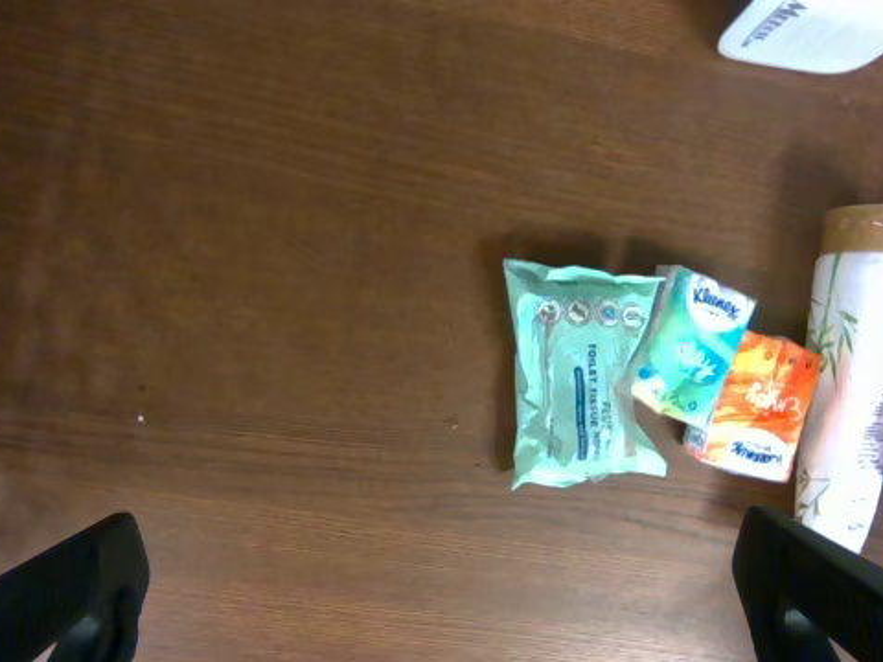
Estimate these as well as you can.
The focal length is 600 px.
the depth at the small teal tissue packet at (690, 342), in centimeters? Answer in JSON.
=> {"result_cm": 31.3}
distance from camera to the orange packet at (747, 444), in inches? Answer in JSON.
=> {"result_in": 12.8}
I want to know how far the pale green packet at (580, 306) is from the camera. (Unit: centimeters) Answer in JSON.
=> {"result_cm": 30.6}
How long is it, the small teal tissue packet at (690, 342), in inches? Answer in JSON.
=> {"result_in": 3.0}
